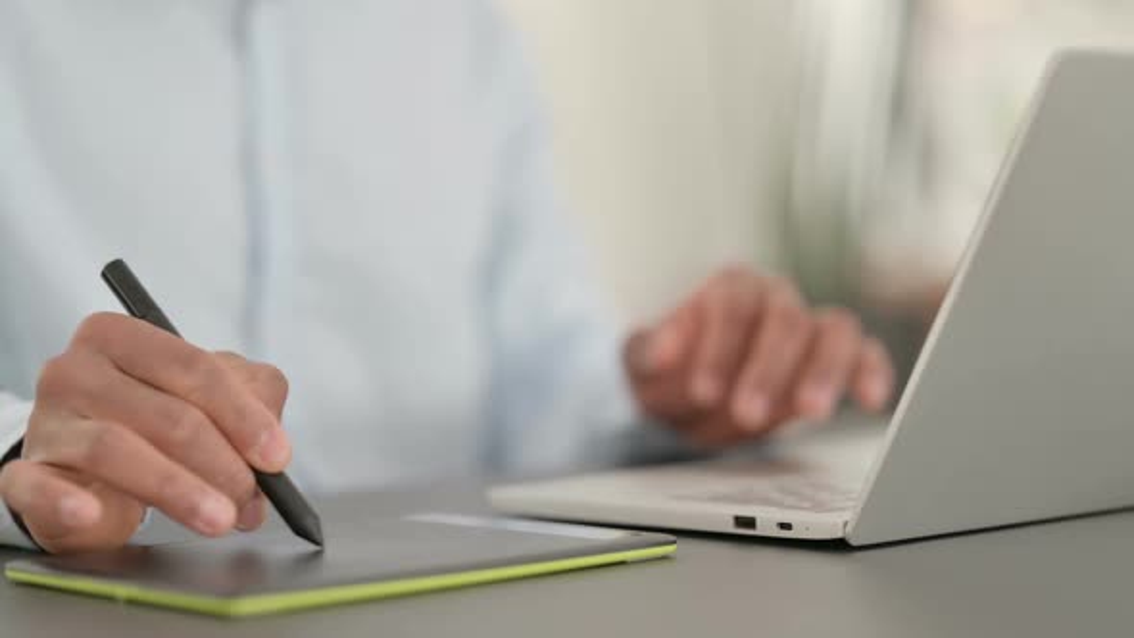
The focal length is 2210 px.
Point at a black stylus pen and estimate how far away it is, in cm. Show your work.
Position in the image: (268, 483)
Edge pixels: (110, 264), (321, 544)
Span in pixels = sqrt((321 - 110)^2 + (544 - 264)^2) = 351 px
Real span: about 13.0 cm
Distance from the camera = focal length * real span / span in pixels = 2210 * 13.0 / 351 = 81.9 cm
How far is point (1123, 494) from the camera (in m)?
0.922
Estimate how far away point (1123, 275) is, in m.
0.820
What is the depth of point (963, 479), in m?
0.841
